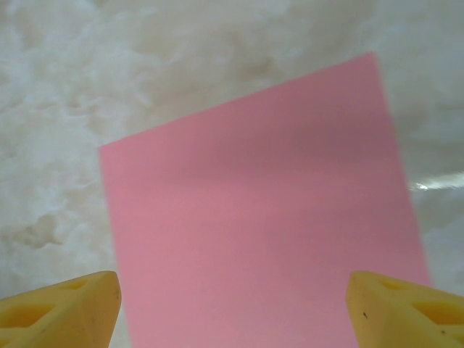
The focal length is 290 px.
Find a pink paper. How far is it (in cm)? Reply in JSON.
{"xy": [249, 203], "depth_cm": 16.3}
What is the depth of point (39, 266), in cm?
22.8
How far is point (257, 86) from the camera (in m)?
0.161
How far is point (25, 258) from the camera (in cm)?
23.4
